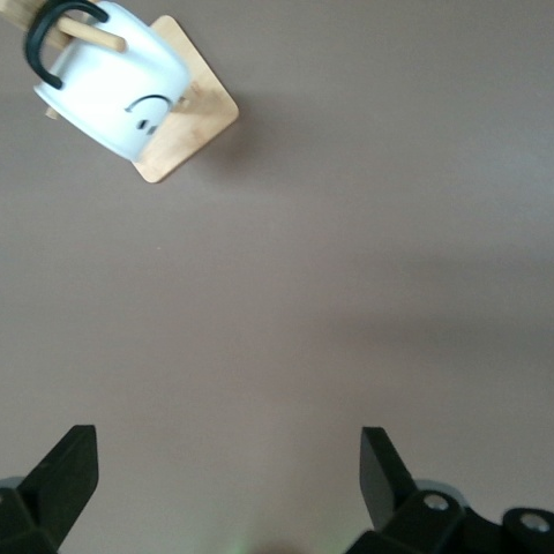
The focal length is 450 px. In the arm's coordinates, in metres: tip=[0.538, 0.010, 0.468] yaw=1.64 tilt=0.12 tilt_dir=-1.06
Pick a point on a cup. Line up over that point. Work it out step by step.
Cup: at (115, 83)
Going straight down, the gripper lands at: (288, 278)
Error right in the image ≈ -0.110 m
Error up in the image ≈ 0.185 m
Image right, in the arm's axes = (cos(yaw), sin(yaw)) = (cos(1.64), sin(1.64)) = (-0.069, 0.998)
Image up, in the arm's axes = (-sin(yaw), cos(yaw)) = (-0.998, -0.069)
Move = error right * image right + error up * image up = -0.110 * (-0.069, 0.998) + 0.185 * (-0.998, -0.069) = (-0.177, -0.123) m
New position = tip + move = (0.538, 0.010) + (-0.177, -0.123) = (0.361, -0.113) m
Length of the move = sqrt((-0.177)^2 + (-0.123)^2) = 0.216 m
Lined up to begin with (within 0.02 m)? 0.216 >= 0.02, so no
